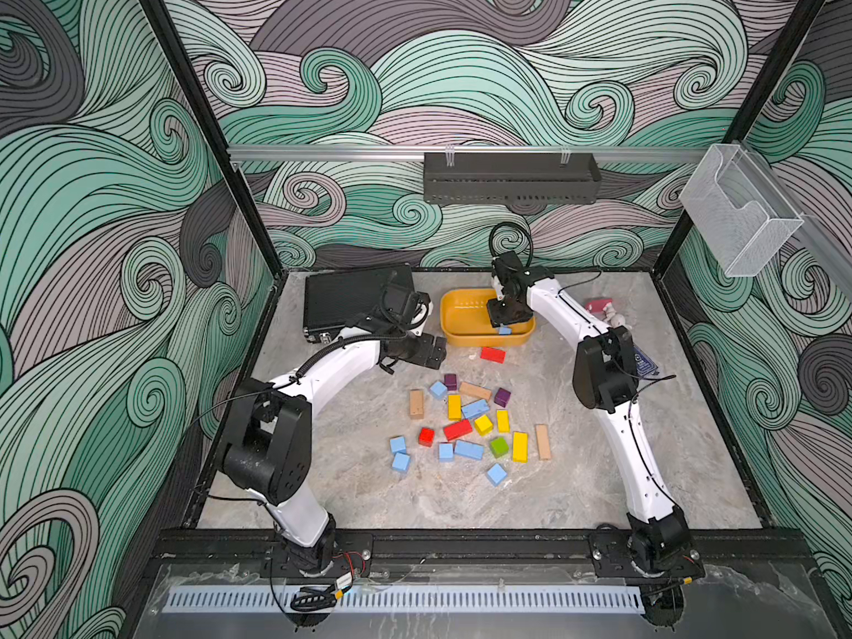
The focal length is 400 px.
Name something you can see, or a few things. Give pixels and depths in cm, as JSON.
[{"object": "wooden block", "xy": [544, 436], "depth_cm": 89.1}, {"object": "red cube", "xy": [426, 436], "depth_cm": 88.3}, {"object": "purple cube", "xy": [502, 396], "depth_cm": 94.7}, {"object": "wooden block angled", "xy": [465, 388], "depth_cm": 97.6}, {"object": "yellow cube", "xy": [484, 426], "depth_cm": 89.6}, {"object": "black base rail", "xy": [726, 554], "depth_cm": 76.3}]
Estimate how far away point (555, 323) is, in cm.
74.7
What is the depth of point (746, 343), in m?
0.930
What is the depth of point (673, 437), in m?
0.902
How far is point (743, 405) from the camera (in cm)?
93.3
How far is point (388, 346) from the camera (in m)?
0.653
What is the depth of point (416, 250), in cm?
123.1
